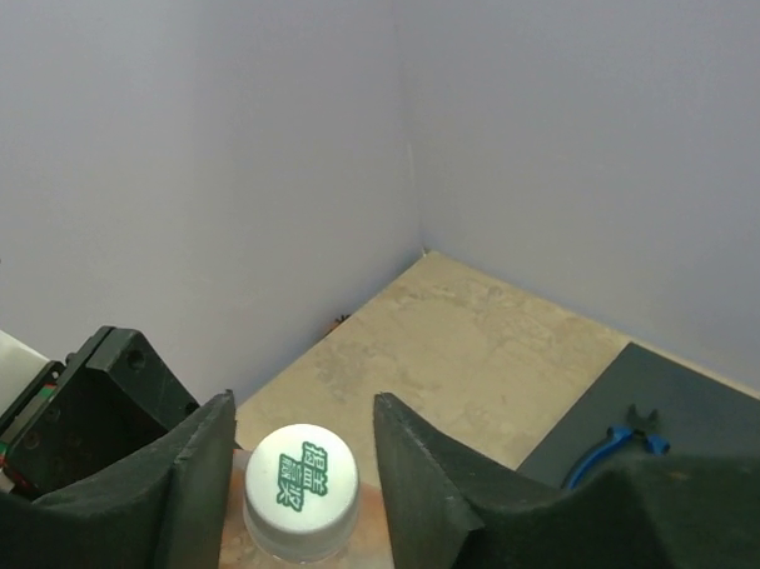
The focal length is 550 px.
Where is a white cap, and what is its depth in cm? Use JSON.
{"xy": [301, 475], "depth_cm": 13.7}
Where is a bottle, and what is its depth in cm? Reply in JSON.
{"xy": [304, 513], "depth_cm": 13.1}
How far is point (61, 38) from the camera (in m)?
0.524
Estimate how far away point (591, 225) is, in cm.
69.9
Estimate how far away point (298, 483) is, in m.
0.135
